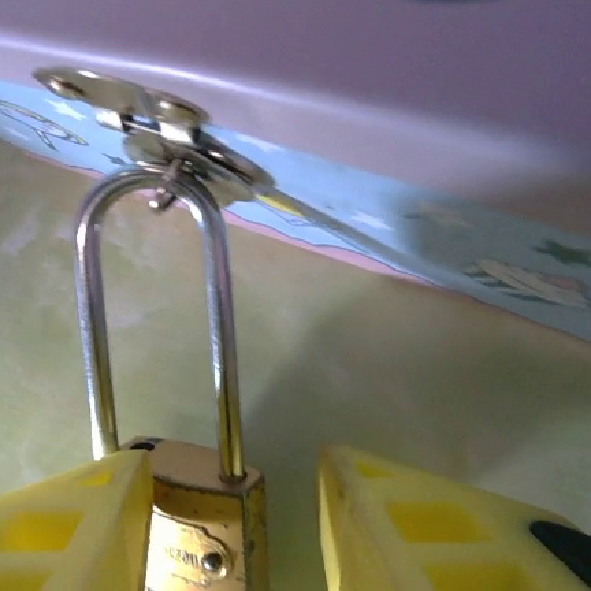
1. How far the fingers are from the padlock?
0.006 m
